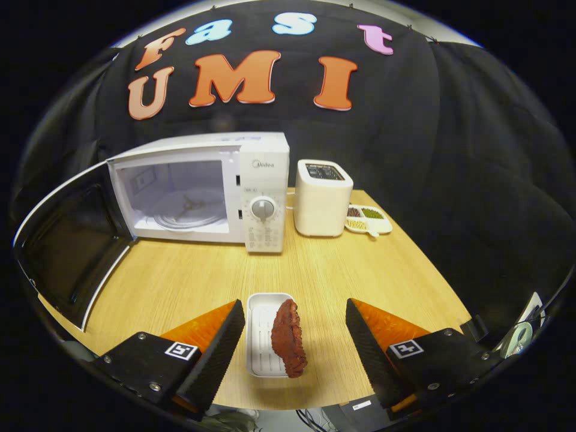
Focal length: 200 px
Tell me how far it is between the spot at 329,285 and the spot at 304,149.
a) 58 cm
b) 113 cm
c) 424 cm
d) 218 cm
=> a) 58 cm
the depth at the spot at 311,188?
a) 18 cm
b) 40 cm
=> b) 40 cm
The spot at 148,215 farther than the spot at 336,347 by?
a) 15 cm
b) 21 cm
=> b) 21 cm
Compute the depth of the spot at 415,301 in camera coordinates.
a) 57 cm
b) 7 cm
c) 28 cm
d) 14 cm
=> c) 28 cm
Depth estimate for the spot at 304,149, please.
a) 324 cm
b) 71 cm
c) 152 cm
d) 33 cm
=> b) 71 cm
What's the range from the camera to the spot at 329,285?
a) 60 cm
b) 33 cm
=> b) 33 cm
